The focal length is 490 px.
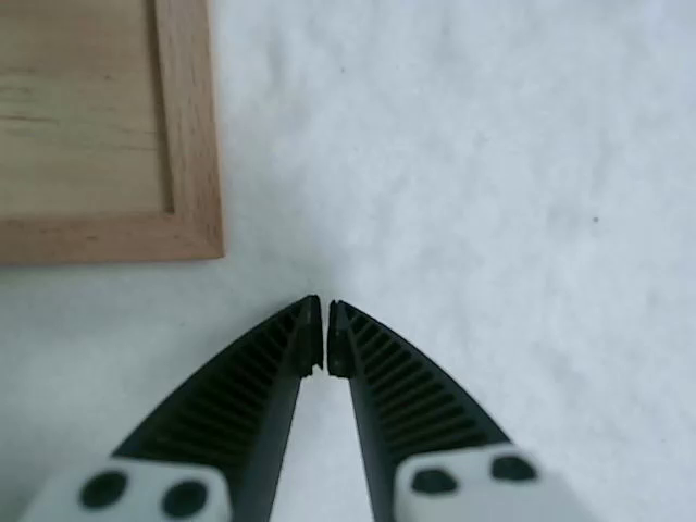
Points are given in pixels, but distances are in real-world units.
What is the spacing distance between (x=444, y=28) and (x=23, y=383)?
13.3 centimetres

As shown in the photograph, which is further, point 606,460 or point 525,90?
point 606,460

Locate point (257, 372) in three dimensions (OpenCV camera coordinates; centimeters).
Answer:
(-2.1, 2.3, 10.1)

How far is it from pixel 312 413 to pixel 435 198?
65mm

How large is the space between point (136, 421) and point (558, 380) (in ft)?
0.364

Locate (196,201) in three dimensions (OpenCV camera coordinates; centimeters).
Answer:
(-3.7, -1.3, 11.0)

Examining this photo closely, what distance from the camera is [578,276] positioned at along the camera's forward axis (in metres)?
0.126

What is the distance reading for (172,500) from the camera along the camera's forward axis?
0.226 ft

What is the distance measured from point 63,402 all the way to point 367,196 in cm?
9.3

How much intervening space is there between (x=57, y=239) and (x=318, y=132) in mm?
64

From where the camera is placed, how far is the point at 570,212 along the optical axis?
0.402 feet

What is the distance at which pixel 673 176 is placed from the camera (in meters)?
0.122

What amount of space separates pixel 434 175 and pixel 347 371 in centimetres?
5.1

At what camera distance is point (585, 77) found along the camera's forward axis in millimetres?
116

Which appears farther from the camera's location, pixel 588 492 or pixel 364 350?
pixel 588 492

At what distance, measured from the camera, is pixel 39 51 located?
0.106m

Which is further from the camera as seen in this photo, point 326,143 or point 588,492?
point 588,492

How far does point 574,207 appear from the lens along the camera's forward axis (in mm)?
122

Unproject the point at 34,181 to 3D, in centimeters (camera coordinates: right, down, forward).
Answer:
(-7.3, -1.8, 11.1)

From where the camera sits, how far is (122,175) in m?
0.111

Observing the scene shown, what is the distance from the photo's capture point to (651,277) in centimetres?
12.7
